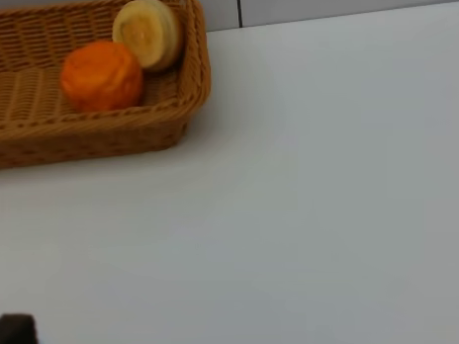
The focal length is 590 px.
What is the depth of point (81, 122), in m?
0.479
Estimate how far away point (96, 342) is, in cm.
41.5
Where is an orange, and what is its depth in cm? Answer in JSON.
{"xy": [101, 74], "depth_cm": 52.8}
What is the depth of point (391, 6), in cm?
68.2
